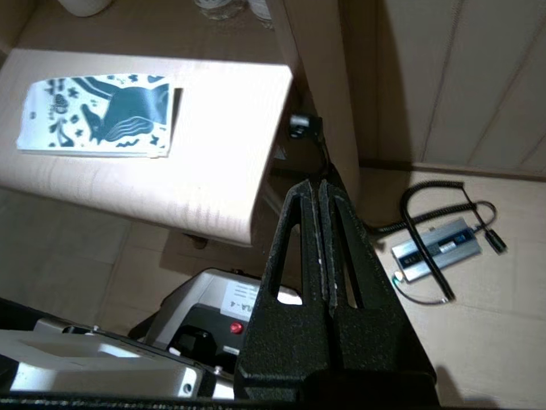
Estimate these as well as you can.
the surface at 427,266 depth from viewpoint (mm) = 1044
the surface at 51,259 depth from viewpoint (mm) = 1521
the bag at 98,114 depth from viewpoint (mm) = 477
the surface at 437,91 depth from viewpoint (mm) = 752
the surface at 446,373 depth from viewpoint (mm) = 960
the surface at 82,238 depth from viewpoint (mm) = 1506
